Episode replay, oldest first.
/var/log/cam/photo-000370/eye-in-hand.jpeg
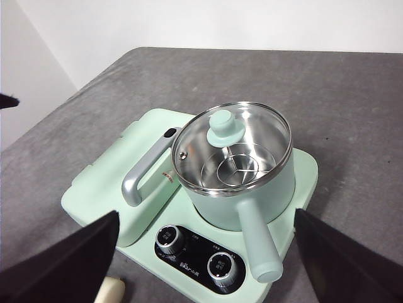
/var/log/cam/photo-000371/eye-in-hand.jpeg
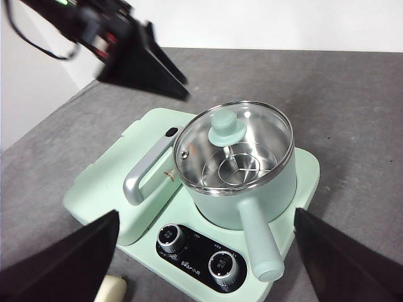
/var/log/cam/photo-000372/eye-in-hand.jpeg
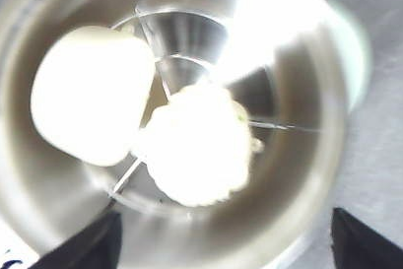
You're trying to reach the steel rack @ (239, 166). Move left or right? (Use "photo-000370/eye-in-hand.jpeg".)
Right.
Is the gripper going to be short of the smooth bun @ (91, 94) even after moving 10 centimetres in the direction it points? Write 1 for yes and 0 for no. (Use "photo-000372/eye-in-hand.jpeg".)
0
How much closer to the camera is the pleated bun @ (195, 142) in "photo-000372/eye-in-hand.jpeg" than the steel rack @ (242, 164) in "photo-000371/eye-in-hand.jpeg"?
17.7 centimetres.
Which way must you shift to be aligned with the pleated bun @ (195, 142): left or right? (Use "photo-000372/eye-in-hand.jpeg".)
Left.
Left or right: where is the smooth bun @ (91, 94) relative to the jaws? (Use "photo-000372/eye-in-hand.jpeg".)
Left.
